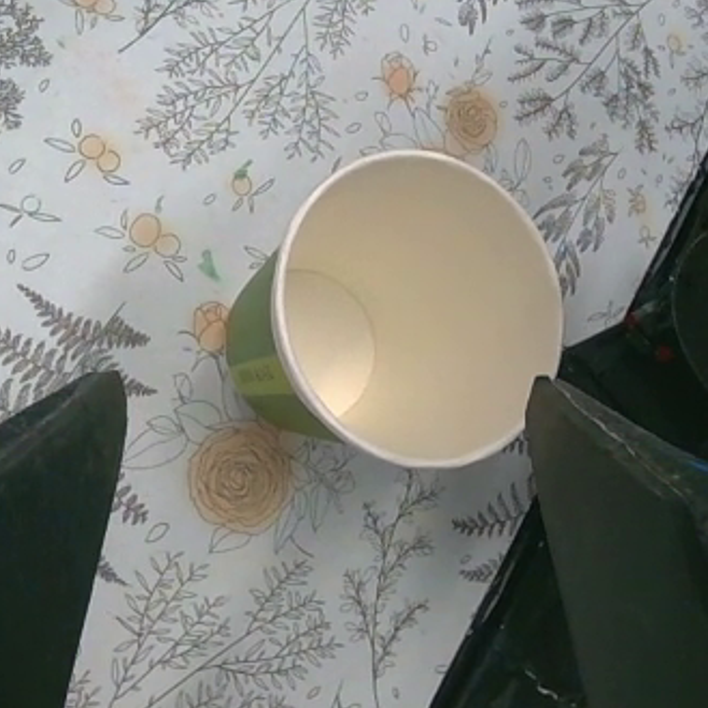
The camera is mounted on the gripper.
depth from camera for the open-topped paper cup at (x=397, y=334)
The camera is 0.324m from the open-topped paper cup at (x=397, y=334).
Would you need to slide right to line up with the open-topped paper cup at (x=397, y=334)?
Yes
